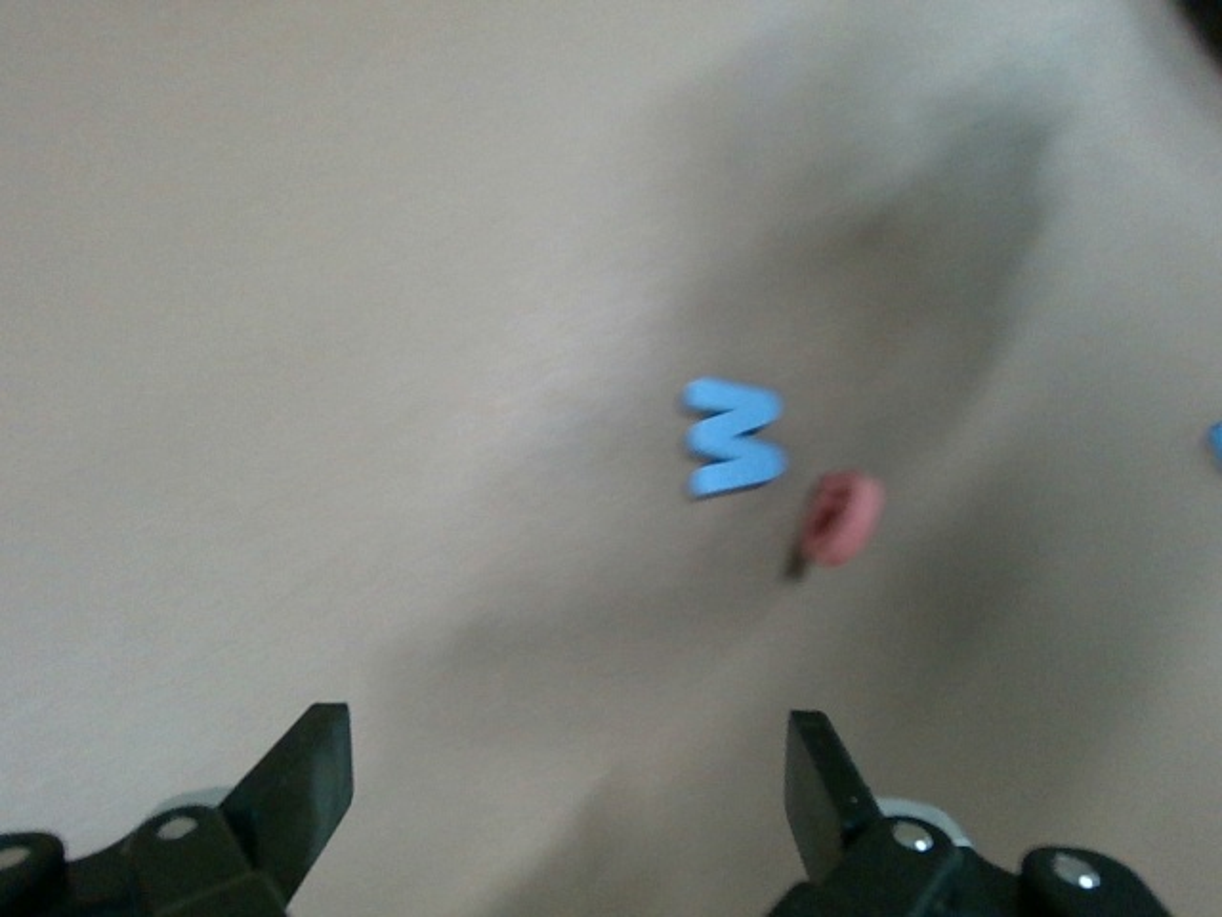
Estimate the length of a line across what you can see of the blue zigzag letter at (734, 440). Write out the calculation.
True size ≈ 3.6 cm
Edges: (731, 382), (738, 487)
Apparent size = √((738 - 731)² + (487 - 382)²) = 105 px
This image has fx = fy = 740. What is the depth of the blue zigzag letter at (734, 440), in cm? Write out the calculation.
Distance = focal length · true size / apparent size = 740 · 3.6 / 105 = 25.4 cm
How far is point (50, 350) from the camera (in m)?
0.207
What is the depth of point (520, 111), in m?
0.258
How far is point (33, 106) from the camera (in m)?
0.219
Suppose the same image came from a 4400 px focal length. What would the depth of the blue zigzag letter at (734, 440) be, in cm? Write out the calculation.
Distance = focal length · true size / apparent size = 4400 · 3.6 / 105 = 150.9 cm
